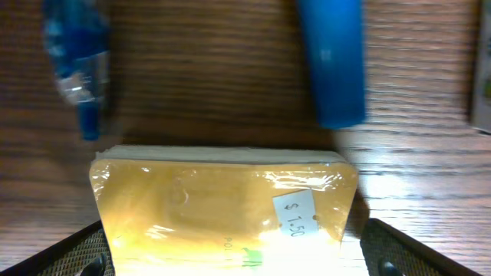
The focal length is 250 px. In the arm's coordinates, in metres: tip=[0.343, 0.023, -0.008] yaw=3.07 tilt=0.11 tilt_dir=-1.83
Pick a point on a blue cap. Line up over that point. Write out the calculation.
Blue cap: pixel (331, 22)
Where the gripper would land: (242, 228)
Error right in the image: about 0.021 m
Error up in the image: about 0.071 m
Image right, in the arm's axes = (cos(yaw), sin(yaw)) = (cos(3.07), sin(3.07)) = (-0.997, 0.072)
Image up, in the arm's axes = (-sin(yaw), cos(yaw)) = (-0.072, -0.997)
Move = error right * image right + error up * image up = 0.021 * (-0.997, 0.072) + 0.071 * (-0.072, -0.997) = (-0.026, -0.069) m
New position = tip + move = (0.343, 0.023) + (-0.026, -0.069) = (0.317, -0.046) m
Length of the move = sqrt((-0.026)^2 + (-0.069)^2) = 0.074 m
Lined up before moving (within 0.02 m)? 0.074 >= 0.02, so no
